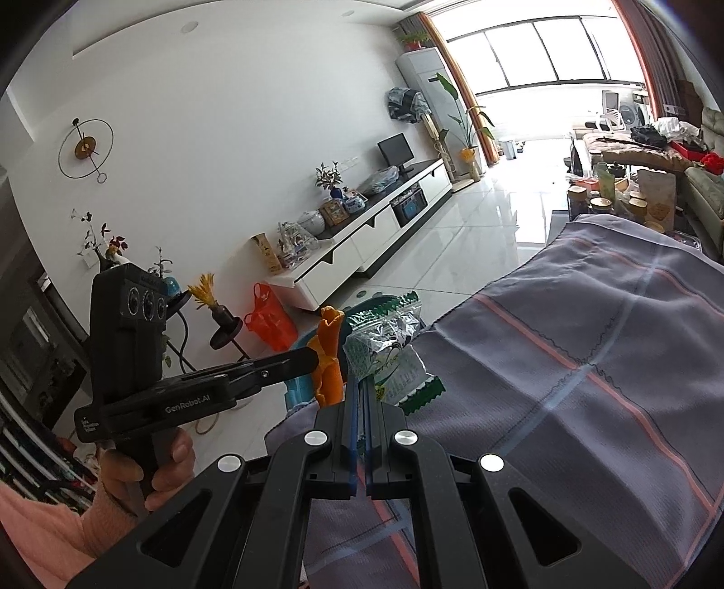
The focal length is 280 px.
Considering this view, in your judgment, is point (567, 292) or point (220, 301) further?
point (220, 301)

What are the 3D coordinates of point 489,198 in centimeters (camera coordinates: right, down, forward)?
(116.1, -100.1, 211.6)

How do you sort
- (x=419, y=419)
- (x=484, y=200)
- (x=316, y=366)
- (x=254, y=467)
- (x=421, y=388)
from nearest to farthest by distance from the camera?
(x=254, y=467) → (x=421, y=388) → (x=419, y=419) → (x=316, y=366) → (x=484, y=200)

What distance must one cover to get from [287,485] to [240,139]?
1974 mm

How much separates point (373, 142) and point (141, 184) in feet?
6.215

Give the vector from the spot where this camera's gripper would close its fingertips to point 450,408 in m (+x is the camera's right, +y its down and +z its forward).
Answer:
(0.057, 0.024, 0.032)

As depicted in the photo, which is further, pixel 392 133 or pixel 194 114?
pixel 392 133

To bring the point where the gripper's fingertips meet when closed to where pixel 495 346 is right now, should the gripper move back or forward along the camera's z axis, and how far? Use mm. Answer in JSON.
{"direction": "forward", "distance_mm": 55}

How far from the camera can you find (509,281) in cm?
22.2

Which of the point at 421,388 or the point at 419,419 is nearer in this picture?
the point at 421,388

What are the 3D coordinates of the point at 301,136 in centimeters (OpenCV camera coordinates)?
(-41.3, -128.8, 172.6)

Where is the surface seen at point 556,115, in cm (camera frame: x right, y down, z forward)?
(276.7, -273.4, 237.3)

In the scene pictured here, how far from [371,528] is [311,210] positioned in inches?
77.75

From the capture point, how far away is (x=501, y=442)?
0.123m

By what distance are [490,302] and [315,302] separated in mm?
1467

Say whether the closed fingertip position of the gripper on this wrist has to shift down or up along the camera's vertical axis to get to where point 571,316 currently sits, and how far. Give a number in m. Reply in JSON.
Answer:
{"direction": "up", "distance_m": 0.033}

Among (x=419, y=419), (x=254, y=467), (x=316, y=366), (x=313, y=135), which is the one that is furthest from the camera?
(x=313, y=135)

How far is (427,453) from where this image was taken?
0.070m

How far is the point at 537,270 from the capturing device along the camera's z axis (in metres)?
0.216

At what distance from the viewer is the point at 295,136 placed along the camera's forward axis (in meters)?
1.698

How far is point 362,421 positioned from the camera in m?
0.092

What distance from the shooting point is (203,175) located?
4.467ft

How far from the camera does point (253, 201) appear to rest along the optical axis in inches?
62.80

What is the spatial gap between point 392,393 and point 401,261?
183.5 centimetres

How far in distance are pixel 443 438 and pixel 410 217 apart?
82.12 inches

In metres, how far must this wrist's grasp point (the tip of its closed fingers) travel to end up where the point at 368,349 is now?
0.023

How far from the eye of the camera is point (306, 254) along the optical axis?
1685 mm
